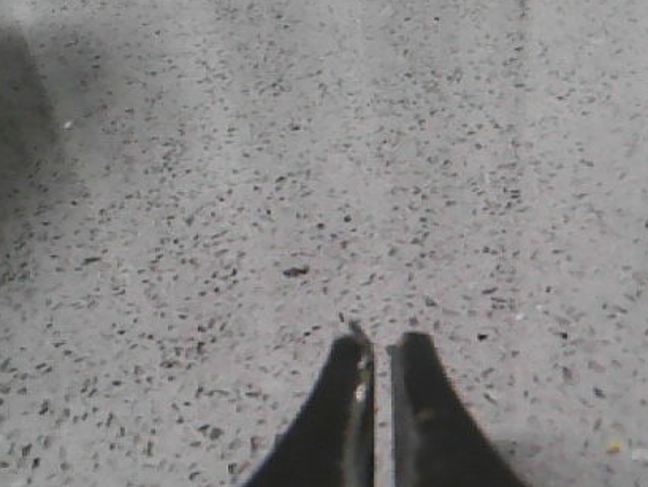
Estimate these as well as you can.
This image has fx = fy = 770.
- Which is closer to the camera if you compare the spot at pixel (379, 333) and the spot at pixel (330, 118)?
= spot at pixel (379, 333)
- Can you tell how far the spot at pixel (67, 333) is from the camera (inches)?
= 7.4
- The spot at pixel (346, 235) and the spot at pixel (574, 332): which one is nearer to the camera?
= spot at pixel (574, 332)
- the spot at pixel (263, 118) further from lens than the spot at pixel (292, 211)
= yes
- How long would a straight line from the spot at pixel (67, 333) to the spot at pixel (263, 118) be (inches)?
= 3.8
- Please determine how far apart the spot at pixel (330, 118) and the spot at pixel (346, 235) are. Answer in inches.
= 2.3
